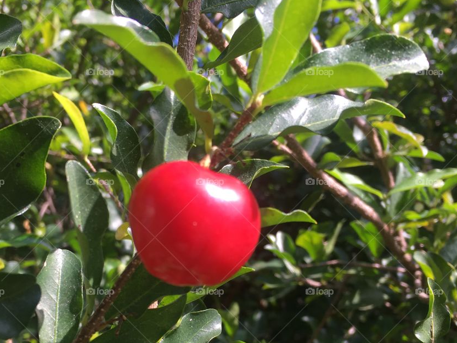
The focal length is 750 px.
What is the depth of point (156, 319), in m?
0.134
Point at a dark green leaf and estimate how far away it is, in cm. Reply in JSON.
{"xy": [126, 339], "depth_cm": 13.6}
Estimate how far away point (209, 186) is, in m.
0.122
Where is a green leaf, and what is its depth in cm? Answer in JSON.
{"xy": [306, 118], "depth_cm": 14.3}
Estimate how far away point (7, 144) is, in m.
0.126
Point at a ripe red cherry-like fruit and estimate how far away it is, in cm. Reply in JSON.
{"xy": [192, 223], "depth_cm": 12.1}
